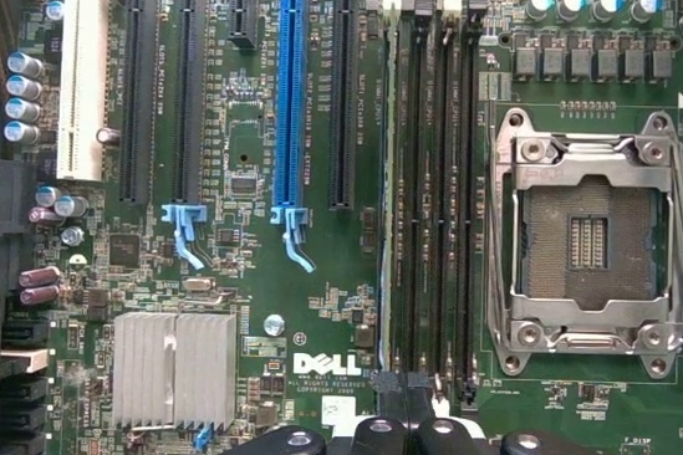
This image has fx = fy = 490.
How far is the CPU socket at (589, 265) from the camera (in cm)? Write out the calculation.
Real span ≈ 8.4 cm
Opposite edges: (587, 353), (592, 134)
Apparent span = √((592 - 587)² + (353 - 134)²) = 219 px
Distance from the camera = focal length · real span / apparent span = 490 · 8.4 / 219 = 18.8 cm
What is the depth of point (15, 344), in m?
0.195
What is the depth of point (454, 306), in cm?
19.0
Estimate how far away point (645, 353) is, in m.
0.184
